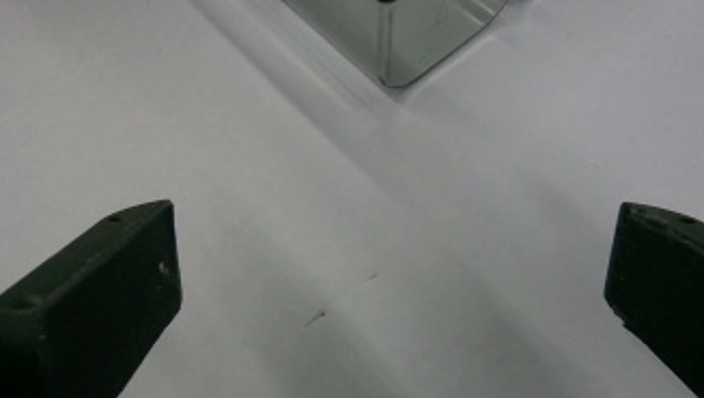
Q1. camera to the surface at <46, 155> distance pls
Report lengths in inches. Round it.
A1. About 6 in from the camera.

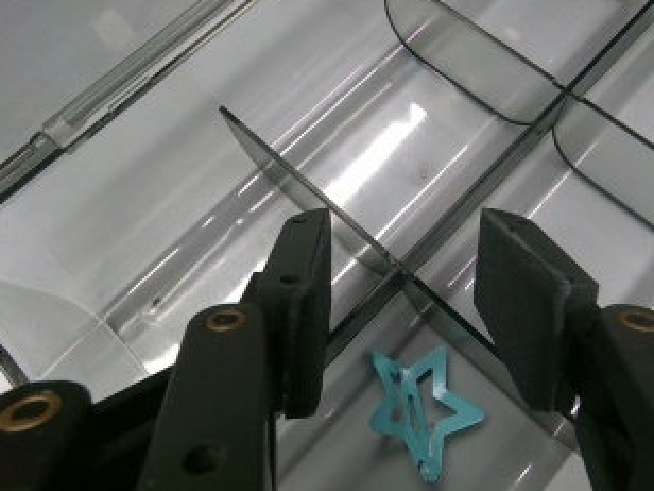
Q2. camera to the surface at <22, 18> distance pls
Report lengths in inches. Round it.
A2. About 7 in from the camera.

